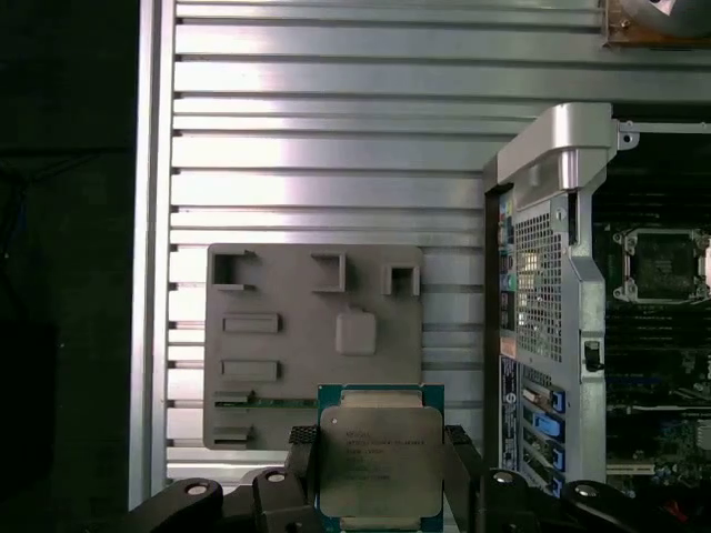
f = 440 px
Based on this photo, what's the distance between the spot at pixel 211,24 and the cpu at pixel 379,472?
18.9 inches
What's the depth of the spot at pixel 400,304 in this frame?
17.6 inches
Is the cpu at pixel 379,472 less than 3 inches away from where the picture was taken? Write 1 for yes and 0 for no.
0
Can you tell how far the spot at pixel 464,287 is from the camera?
18.0 inches
